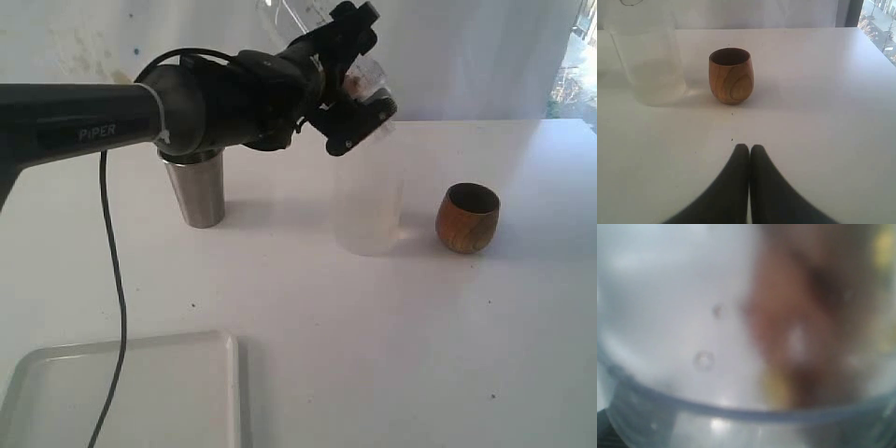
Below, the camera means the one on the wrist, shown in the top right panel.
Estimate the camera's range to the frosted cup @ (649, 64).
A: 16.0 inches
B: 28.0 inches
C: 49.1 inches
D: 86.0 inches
A
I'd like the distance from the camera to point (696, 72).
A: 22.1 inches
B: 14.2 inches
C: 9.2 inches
A
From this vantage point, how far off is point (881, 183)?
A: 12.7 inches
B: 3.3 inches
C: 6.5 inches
A
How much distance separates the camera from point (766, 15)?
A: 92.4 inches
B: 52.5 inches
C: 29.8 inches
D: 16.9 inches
C
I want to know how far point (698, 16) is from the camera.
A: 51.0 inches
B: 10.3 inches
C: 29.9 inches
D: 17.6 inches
C
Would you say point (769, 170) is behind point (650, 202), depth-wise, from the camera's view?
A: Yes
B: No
B
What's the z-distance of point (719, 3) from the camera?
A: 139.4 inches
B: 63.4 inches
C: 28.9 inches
C
